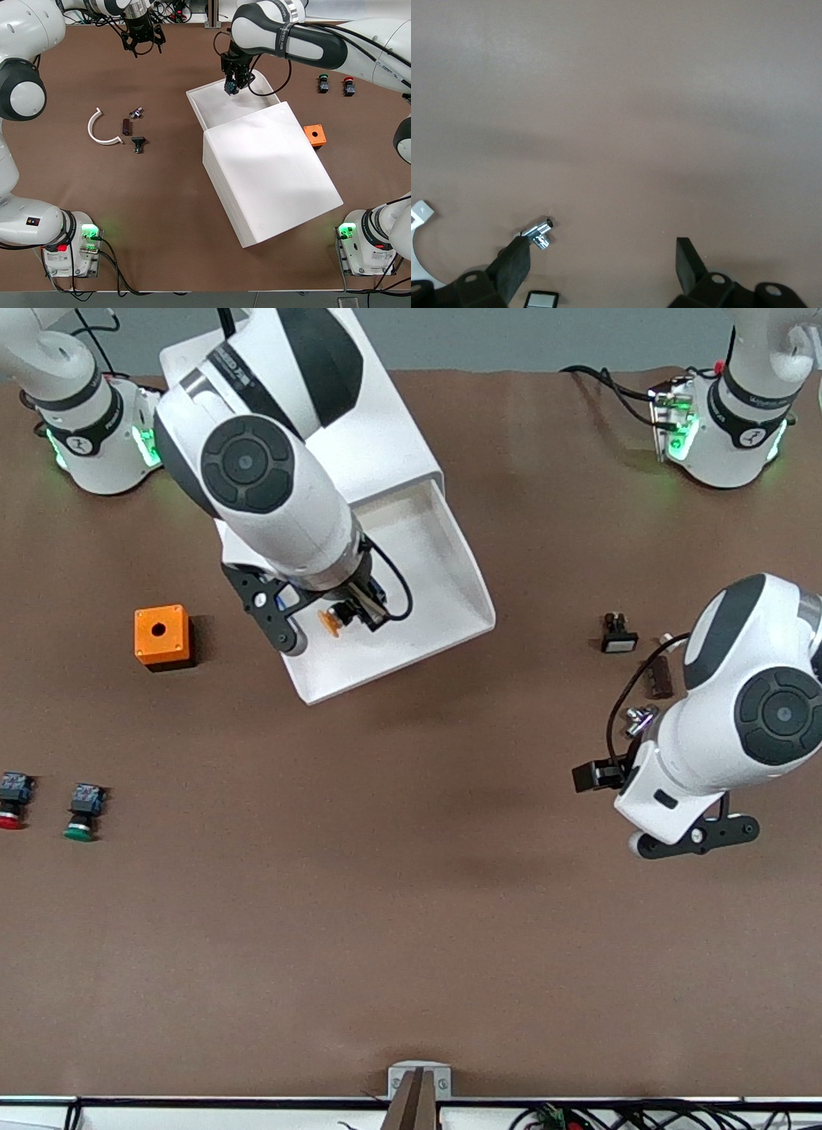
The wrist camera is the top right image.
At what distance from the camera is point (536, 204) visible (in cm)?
36.2

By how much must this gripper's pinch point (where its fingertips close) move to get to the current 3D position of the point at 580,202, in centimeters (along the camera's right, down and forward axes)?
(-4.5, 0.5, 19.9)

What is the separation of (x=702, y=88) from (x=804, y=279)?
1.222ft

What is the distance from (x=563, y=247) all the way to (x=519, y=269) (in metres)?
0.264

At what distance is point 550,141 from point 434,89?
0.156m

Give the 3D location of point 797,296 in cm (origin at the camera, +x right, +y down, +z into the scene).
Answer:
(6.8, 5.4, 9.5)

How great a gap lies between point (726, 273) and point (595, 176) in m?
0.274

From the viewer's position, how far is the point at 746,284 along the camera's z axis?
0.417m

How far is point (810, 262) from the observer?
406 mm

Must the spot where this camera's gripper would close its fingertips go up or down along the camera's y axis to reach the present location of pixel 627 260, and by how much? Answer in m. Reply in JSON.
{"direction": "down", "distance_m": 0.104}

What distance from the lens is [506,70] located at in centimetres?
30.6

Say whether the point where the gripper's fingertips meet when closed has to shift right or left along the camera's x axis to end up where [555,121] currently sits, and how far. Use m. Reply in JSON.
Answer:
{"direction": "left", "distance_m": 0.073}

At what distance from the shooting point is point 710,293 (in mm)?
95

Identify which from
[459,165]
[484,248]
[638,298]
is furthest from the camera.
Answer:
[638,298]

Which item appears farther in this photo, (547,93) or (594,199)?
(594,199)

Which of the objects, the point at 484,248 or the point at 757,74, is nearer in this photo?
the point at 757,74

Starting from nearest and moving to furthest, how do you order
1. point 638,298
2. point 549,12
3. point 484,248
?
point 549,12, point 484,248, point 638,298

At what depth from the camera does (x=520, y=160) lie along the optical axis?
13.44 inches

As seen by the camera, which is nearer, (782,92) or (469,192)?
(782,92)

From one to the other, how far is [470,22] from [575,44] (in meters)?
0.124

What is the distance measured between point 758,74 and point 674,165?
158 mm

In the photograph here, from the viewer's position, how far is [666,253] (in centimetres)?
39.4

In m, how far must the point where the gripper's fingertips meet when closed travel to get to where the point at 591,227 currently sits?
0.218

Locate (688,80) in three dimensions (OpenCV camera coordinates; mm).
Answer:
(89, -97, 315)

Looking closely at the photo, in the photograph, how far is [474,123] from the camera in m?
0.325

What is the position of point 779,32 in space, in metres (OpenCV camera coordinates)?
(0.195, -0.151, 0.300)

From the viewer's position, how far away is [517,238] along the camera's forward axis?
0.475 ft
